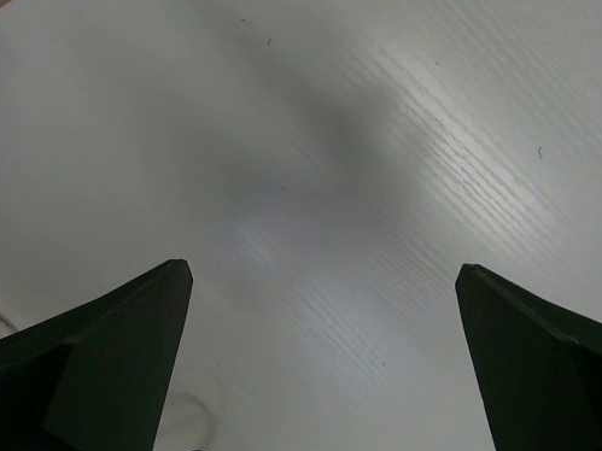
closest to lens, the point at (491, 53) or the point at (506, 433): the point at (506, 433)
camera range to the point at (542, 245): 26.1 cm
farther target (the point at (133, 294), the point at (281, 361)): the point at (281, 361)
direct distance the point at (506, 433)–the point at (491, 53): 19.8 cm
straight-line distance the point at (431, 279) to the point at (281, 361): 10.7 cm
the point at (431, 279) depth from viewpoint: 27.5 cm
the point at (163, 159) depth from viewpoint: 28.2 cm
